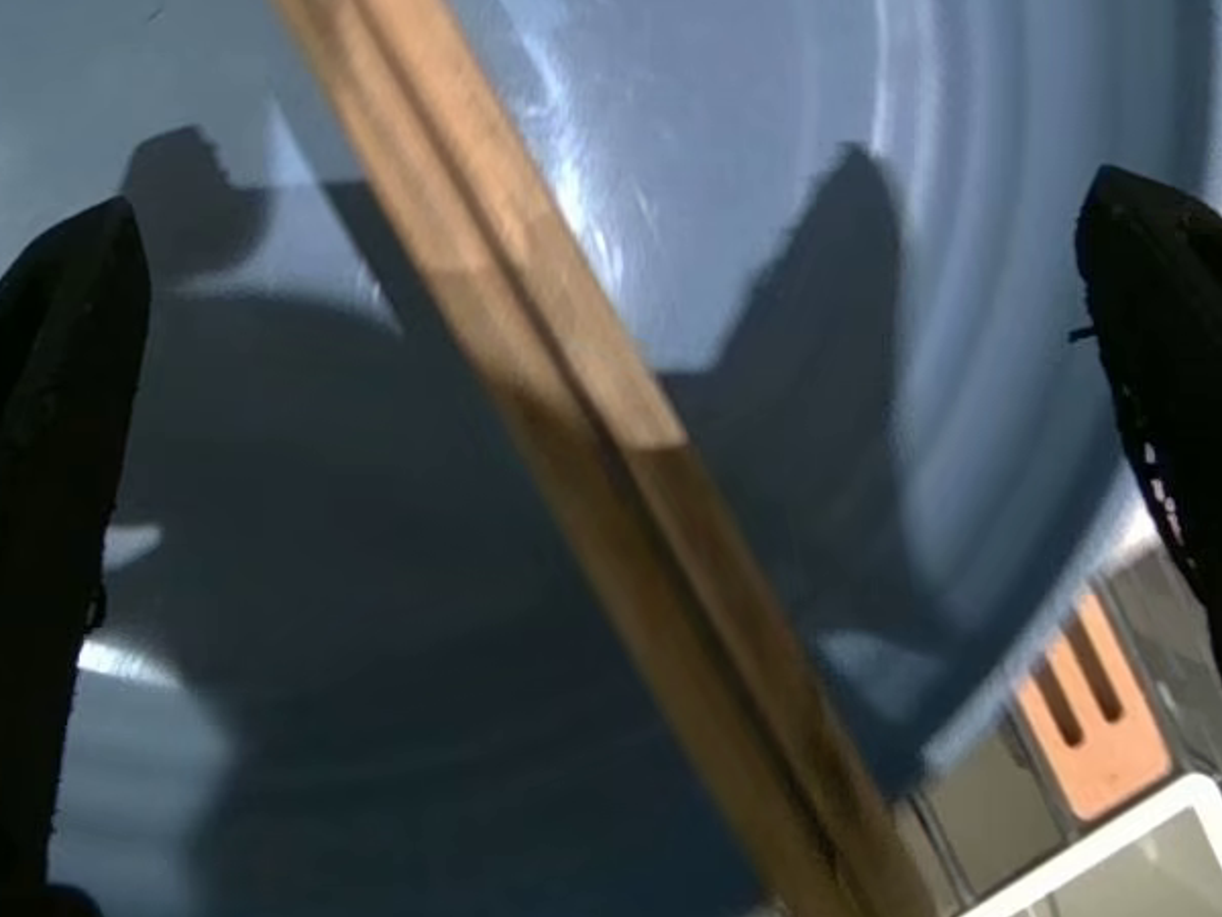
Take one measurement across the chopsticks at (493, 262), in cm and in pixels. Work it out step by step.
Actual span ~ 1.6 cm
Opposite edges: (430, 297), (566, 223)
Span in pixels = sqrt((566 - 430)**2 + (297 - 223)**2) = 155 px
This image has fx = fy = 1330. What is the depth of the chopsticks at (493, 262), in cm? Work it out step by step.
Distance = focal length * actual span / span in pixels = 1330 * 1.6 / 155 = 13.7 cm
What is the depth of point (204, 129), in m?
0.164
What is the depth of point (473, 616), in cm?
16.7
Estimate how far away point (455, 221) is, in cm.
14.0
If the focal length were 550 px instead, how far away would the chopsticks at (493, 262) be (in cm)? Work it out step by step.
Distance = focal length * actual span / span in pixels = 550 * 1.6 / 155 = 5.7 cm
